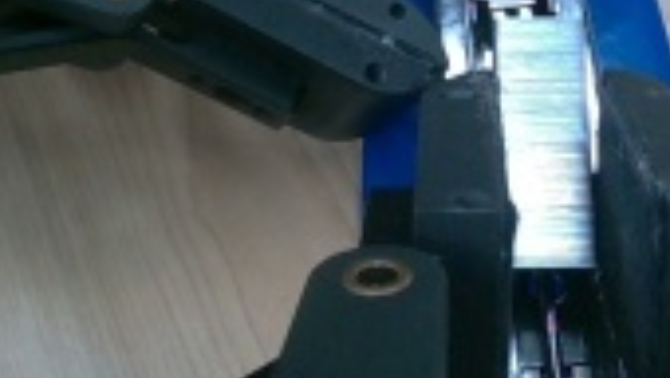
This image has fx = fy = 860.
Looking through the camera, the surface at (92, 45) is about 11.9 centimetres away.
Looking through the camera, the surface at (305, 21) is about 12.2 centimetres away.
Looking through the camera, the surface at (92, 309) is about 16.0 centimetres away.
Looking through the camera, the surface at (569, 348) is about 9.9 centimetres away.
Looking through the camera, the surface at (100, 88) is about 17.8 centimetres away.
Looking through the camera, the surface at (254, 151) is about 16.4 centimetres away.
